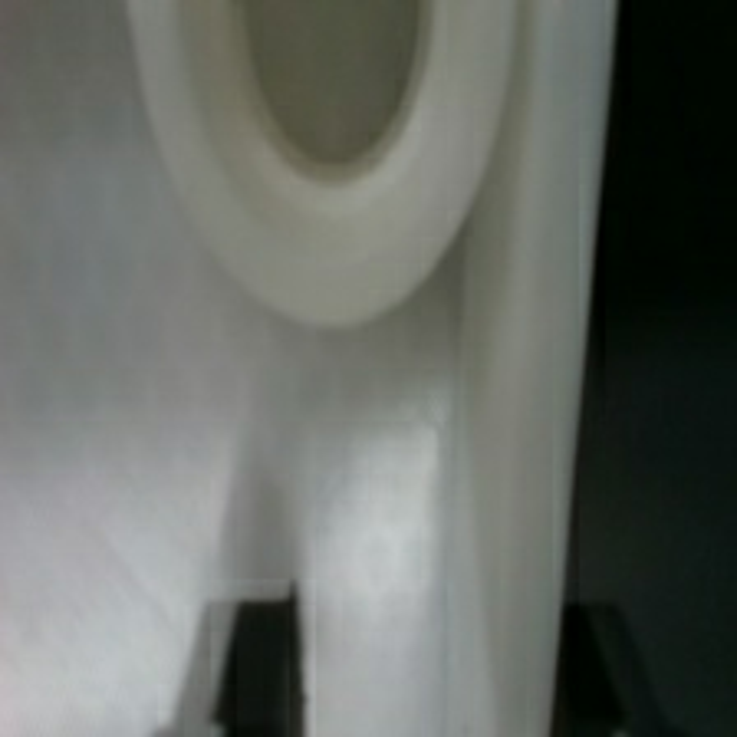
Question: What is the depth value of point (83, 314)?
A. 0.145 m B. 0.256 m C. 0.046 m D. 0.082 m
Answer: D

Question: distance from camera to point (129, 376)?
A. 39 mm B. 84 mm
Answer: B

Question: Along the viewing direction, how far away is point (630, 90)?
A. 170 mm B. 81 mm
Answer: B

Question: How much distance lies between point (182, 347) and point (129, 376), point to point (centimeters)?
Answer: 0.9 cm

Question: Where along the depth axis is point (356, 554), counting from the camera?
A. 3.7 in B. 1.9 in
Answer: A

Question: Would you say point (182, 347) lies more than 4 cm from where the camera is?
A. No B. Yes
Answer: B

